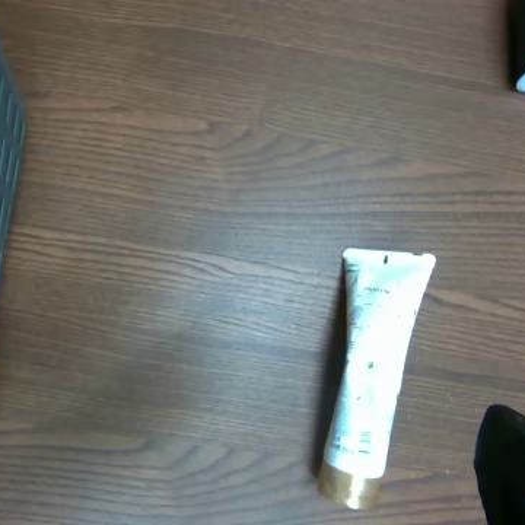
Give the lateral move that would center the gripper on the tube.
Right: 139 mm
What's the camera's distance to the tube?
About 400 mm
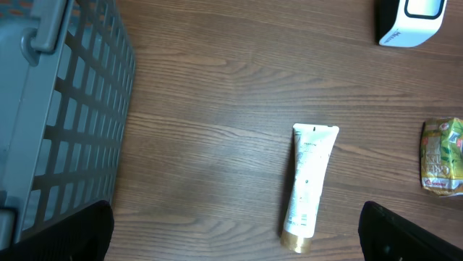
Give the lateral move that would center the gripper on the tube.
Right: 139 mm
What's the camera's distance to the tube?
About 400 mm
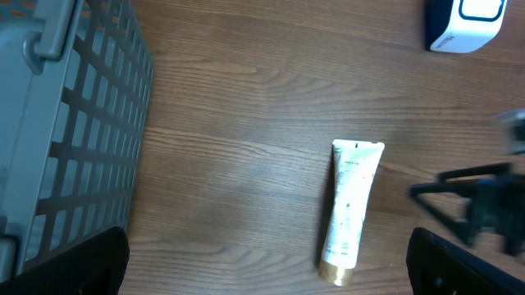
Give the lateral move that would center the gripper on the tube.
Right: 139 mm
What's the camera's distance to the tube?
About 400 mm
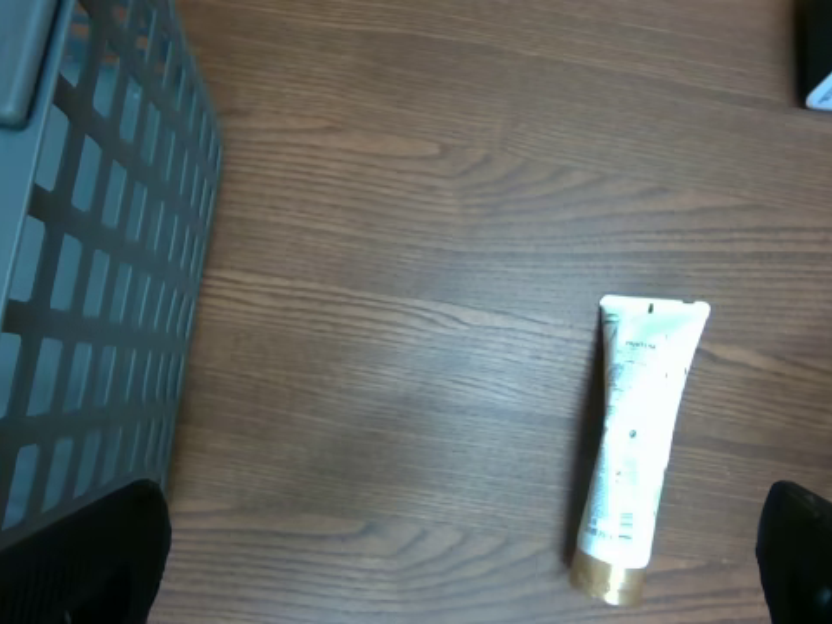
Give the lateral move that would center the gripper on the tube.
Right: 139 mm
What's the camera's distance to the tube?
About 400 mm
